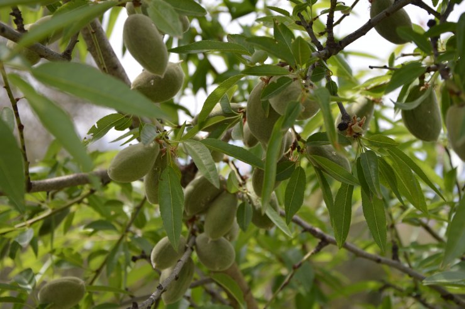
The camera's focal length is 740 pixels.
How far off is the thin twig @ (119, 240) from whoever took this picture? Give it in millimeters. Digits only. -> 563
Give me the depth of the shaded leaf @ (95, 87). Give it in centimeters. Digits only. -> 31.9
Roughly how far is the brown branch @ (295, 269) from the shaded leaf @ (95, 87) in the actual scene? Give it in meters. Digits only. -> 0.306
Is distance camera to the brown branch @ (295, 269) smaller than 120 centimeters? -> Yes.
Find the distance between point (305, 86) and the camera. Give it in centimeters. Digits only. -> 39.8
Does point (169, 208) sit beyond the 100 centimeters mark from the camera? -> No.
